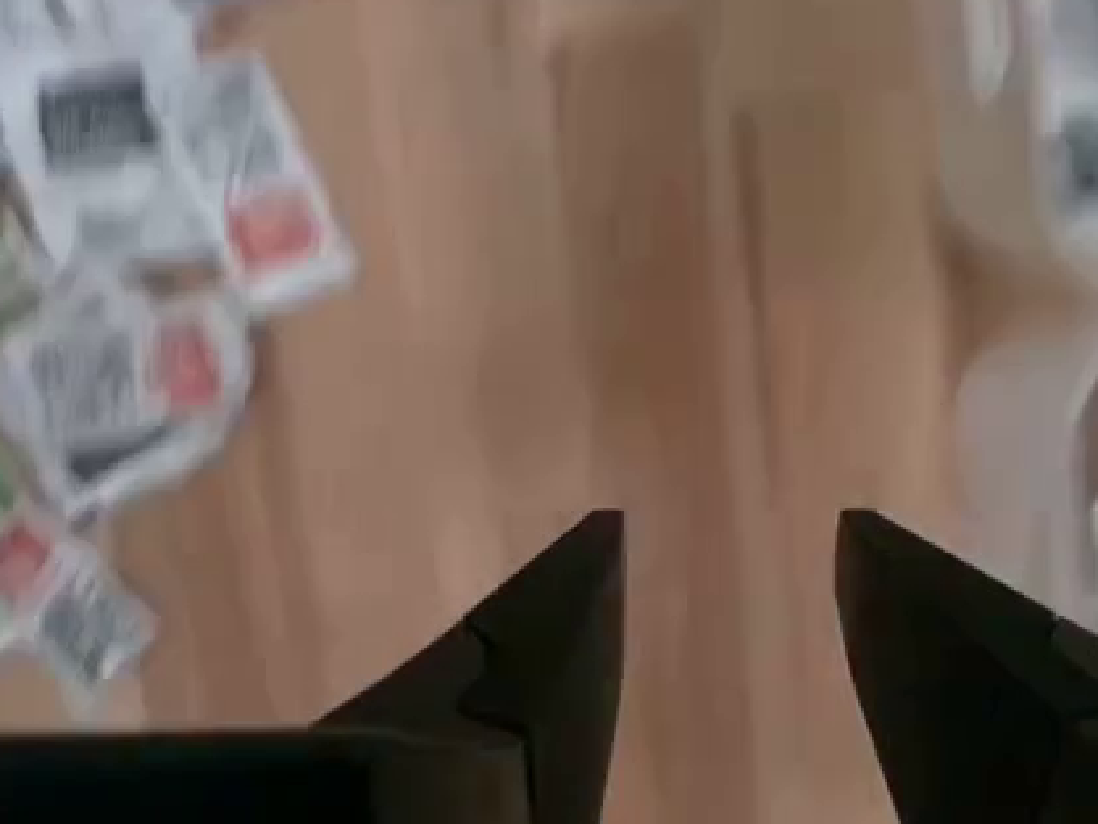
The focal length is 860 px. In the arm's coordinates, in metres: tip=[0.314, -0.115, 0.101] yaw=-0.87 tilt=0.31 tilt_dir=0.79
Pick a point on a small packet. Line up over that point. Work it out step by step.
Small packet: at (290, 259)
Spot straight below the gripper: (719, 449)
Gap right in the picture ≈ -0.106 m
Gap up in the picture ≈ 0.048 m
Picture right, in the arm's axes = (cos(yaw), sin(yaw)) = (cos(-0.87), sin(-0.87)) = (0.645, -0.764)
Picture up, in the arm's axes = (-sin(yaw), cos(yaw)) = (0.764, 0.645)
Move = gap right * picture right + gap up * picture up = -0.106 * (0.645, -0.764) + 0.048 * (0.764, 0.645) = (-0.032, 0.112) m
Target = tip + move = (0.314, -0.115) + (-0.032, 0.112) = (0.282, -0.003) m
Distance to move = sqrt((-0.032)^2 + 0.112^2) = 0.116 m
Lined up before moving (within 0.02 m)? 0.116 >= 0.02, so no
